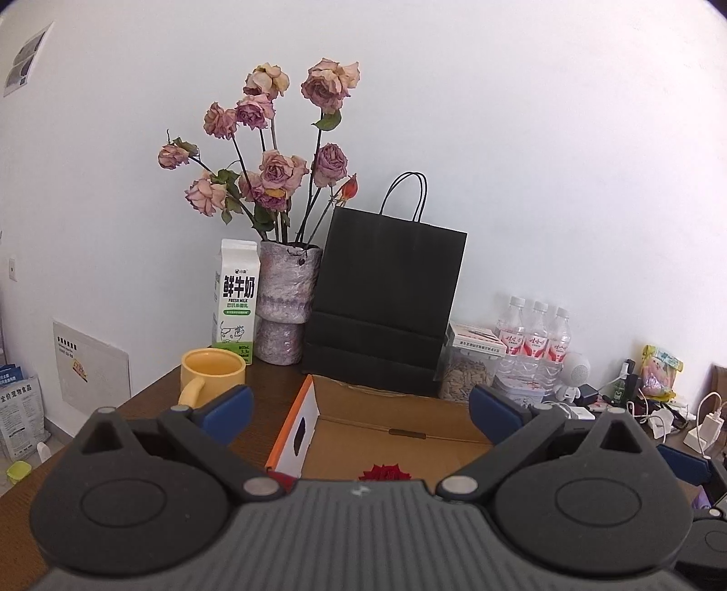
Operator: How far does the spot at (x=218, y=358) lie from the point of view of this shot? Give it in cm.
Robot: Somewhere near 47.9 cm.
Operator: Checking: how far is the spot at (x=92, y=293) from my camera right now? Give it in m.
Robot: Looks like 0.799 m.
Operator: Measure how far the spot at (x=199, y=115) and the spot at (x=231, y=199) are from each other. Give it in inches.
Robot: Best guess: 14.3 in.
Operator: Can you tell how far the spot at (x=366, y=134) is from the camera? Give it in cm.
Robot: It's roughly 67.3 cm from the lens.
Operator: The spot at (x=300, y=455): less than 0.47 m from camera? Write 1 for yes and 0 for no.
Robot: 1
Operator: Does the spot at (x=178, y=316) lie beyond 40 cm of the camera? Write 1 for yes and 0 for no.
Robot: 1
